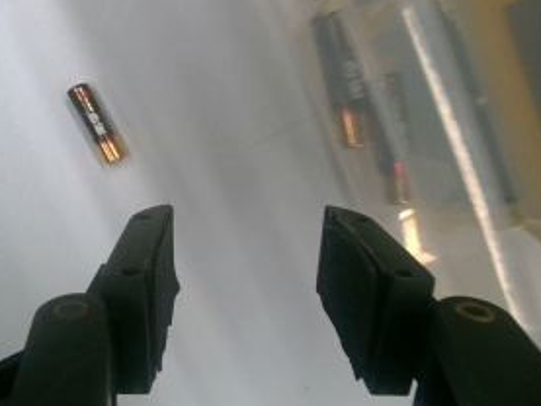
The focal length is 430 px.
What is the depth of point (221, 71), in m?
0.276
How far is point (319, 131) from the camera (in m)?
0.291
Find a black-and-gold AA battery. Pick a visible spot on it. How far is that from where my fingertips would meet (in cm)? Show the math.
Where the fingertips would meet: pixel (247, 255), depth ~ 11.2 cm
Black-and-gold AA battery: pixel (104, 135), depth ~ 25.6 cm
Ahead = object depth - fingertip depth = 25.6 - 11.2 = 14.4 cm
Right of the fingertips ~ -7.5 cm
Down from the fingertips ~ -6.4 cm
Total distance = sqrt(ahead**2 + right**2 + down**2) = sqrt(14.4**2 + (-7.5)**2 + (-6.4)**2) = 17.5 cm
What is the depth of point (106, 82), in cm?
26.6
